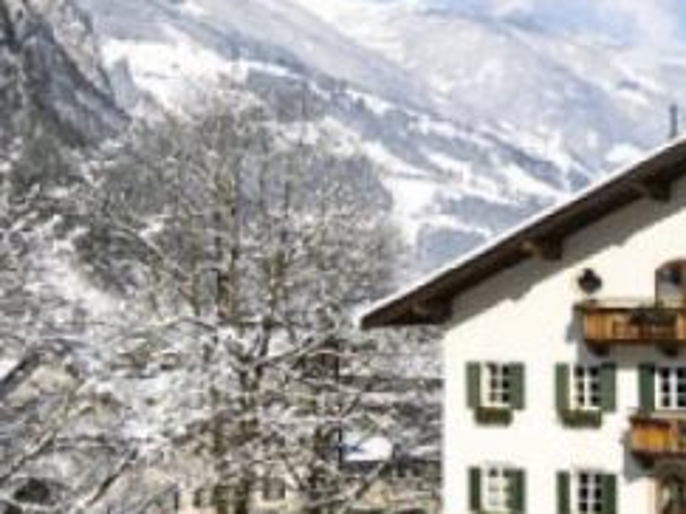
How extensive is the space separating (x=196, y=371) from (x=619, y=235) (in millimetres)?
9722

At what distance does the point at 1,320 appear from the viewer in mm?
24977

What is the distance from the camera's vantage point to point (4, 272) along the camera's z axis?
994 inches

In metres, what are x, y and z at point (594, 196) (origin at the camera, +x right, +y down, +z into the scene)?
(5.29, -1.28, 30.66)

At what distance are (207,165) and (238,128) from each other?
4.33 ft

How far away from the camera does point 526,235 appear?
31243 mm

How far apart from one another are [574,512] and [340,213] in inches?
435

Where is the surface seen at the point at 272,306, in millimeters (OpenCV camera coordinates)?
(-1683, 1203, 36144)

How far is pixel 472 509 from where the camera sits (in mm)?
32179

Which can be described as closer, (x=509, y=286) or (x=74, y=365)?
(x=74, y=365)

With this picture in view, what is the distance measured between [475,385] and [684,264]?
5.43 m

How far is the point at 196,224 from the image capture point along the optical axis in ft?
118

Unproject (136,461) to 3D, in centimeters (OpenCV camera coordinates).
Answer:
(-359, 360, 2633)

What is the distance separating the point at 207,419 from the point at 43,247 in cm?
619

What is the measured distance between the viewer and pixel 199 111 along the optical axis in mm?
37939

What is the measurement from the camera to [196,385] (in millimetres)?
31692

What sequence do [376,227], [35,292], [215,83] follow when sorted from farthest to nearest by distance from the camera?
[376,227], [215,83], [35,292]

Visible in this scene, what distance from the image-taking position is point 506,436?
32126 mm

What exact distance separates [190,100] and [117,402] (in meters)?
14.3

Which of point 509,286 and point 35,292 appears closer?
point 35,292

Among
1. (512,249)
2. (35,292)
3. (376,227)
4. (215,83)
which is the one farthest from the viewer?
(376,227)

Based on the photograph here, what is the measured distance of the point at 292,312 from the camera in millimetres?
36567
